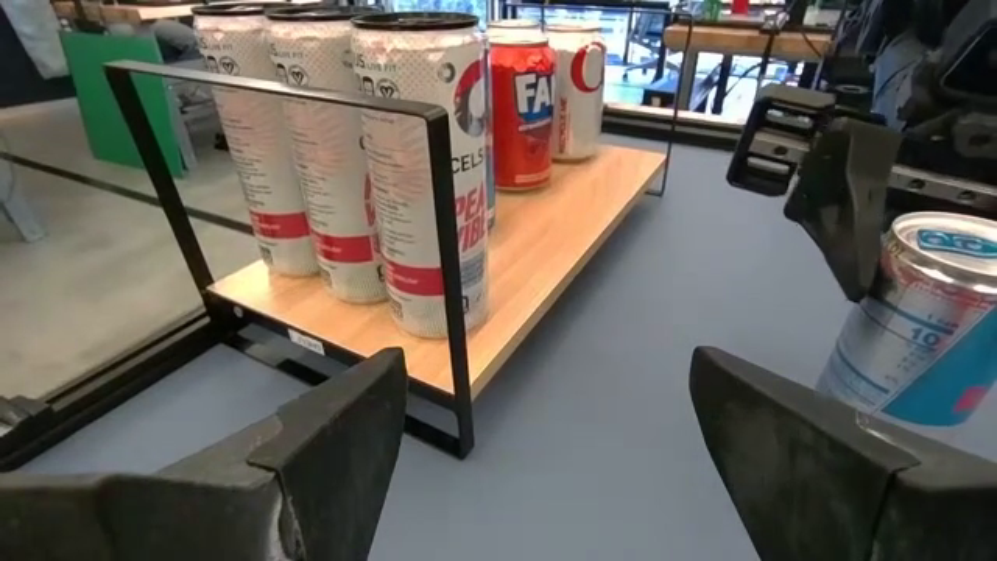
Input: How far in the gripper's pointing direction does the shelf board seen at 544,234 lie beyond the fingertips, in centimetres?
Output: The shelf board seen at 544,234 is 28.7 cm ahead.
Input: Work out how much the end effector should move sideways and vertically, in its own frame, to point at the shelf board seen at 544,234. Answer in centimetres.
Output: Move 2.1 cm to the right and 4.2 cm down.
